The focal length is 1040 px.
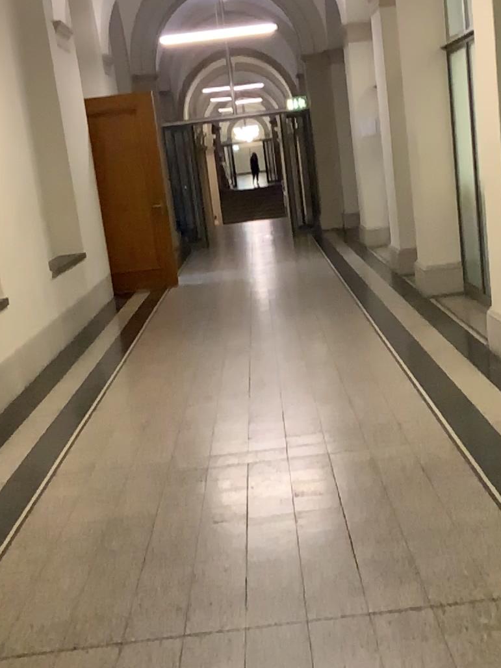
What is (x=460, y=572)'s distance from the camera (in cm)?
352

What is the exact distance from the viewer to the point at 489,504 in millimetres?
4119

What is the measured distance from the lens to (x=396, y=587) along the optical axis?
347 cm

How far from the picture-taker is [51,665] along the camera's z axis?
3.20 meters

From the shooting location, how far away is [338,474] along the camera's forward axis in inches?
186

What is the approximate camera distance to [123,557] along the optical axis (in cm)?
405
